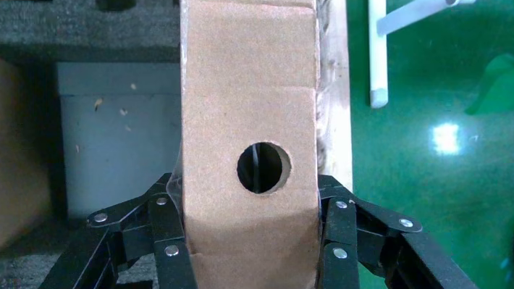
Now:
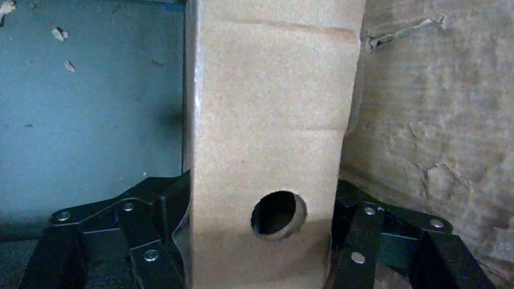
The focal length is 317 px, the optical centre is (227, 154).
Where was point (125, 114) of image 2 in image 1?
[157, 151]
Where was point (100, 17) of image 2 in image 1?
[144, 102]
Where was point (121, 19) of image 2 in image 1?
[154, 102]
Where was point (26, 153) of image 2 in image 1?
[104, 175]
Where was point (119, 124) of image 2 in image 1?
[154, 157]
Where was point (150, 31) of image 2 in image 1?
[169, 106]
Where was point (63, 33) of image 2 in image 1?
[125, 111]
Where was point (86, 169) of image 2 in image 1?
[136, 183]
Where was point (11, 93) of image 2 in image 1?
[99, 144]
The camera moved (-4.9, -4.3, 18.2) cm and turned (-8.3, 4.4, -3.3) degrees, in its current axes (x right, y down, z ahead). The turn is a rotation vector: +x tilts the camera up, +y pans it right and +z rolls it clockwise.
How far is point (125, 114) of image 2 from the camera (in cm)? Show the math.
In image 1: (157, 151)
Lens distortion: small
Corrected for the turn = (157, 151) rotated by (8.3, -4.4, 3.3) degrees = (132, 99)
Disparity in y = 99 - 114 = -15 px
Pixels from centre = 99 - 154 = -55 px
Depth = (focal length * move down - pixels from centre * move ahead) / disparity = (317 * (-4.3) - (-55) * 18.2) / (-15) = (-1363.1 - (-1001)) / (-15) = -362.1 / (-15) = 24.1 cm
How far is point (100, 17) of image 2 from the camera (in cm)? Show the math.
In image 1: (144, 102)
Lens distortion: small
Corrected for the turn = (144, 102) rotated by (8.3, -4.4, 3.3) degrees = (118, 46)
Disparity in y = 46 - 17 = 29 px
Pixels from centre = 46 - 154 = -108 px
Depth = (focal length * move down - pixels from centre * move ahead) / disparity = (317 * (-4.3) - (-108) * 18.2) / 29 = (-1363.1 - (-1965.6)) / 29 = 602.5 / 29 = 20.8 cm
